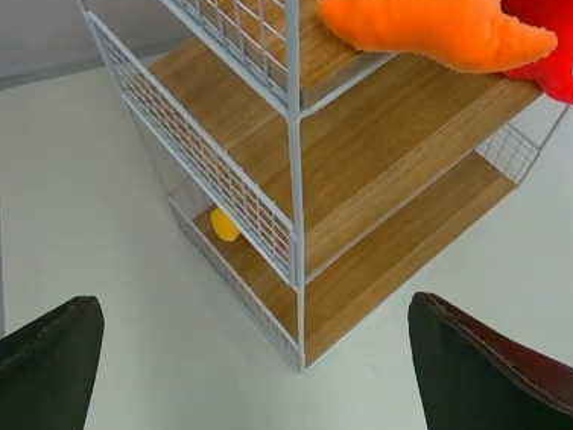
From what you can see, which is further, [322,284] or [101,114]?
[101,114]

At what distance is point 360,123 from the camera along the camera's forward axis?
383 mm

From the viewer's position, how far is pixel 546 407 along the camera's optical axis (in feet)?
0.260

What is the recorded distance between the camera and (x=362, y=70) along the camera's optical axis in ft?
0.666

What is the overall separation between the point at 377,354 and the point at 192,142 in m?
0.312

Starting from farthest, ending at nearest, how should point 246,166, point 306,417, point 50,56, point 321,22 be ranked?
point 50,56 > point 306,417 > point 246,166 > point 321,22

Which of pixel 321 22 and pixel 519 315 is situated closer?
pixel 321 22

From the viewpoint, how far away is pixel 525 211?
629 millimetres

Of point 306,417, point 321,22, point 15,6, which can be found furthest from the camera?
point 15,6

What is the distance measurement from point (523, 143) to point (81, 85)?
20.11 inches

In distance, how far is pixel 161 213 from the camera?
25.13 inches

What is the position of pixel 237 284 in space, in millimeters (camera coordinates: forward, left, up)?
(569, 47, -67)

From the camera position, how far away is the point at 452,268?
60.4 cm

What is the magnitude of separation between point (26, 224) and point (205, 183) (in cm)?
34.7

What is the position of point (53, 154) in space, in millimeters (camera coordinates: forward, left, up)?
(675, 270, 71)

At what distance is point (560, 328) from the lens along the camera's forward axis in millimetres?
575

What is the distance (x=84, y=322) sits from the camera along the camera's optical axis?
0.132 metres

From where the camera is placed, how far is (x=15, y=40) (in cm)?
69.0

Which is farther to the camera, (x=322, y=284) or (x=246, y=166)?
(x=322, y=284)

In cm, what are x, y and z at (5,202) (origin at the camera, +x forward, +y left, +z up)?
(64.9, 31.7, 1.4)

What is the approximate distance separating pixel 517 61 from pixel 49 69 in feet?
2.221

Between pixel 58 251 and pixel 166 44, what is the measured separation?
0.973 feet

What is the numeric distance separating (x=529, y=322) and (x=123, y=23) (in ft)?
1.820
